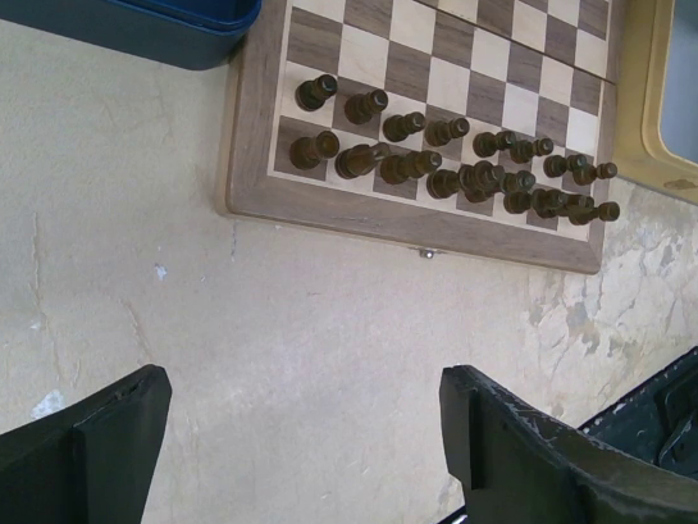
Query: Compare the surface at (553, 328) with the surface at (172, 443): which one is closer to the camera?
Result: the surface at (172, 443)
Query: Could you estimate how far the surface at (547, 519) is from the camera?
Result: roughly 8.1 cm
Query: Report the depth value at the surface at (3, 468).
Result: roughly 7.5 cm
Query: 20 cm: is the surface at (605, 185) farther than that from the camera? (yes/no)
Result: yes
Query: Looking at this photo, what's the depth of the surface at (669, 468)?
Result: roughly 48.4 cm
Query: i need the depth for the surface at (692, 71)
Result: roughly 51.0 cm
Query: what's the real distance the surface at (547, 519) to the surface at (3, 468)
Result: roughly 8.0 cm
